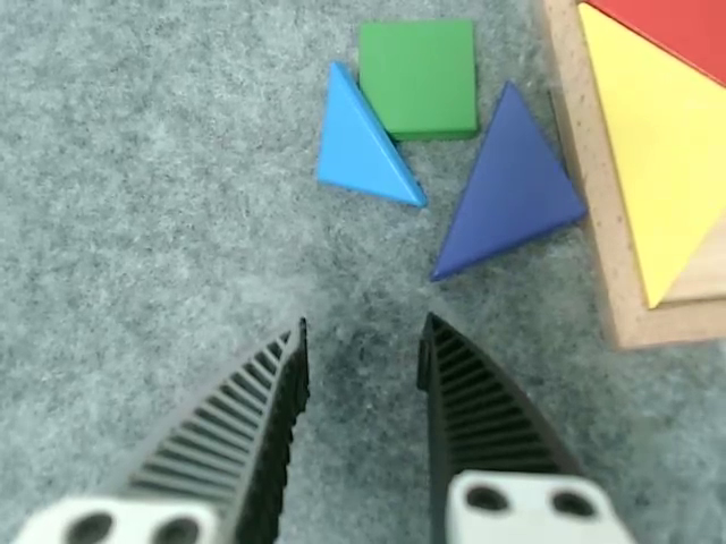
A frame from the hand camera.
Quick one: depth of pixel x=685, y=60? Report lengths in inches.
6.1 in
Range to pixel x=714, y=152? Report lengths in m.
0.149 m
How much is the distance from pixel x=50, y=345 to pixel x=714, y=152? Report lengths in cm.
20.6 cm
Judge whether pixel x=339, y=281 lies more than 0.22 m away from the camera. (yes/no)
no
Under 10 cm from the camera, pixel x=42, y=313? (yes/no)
no
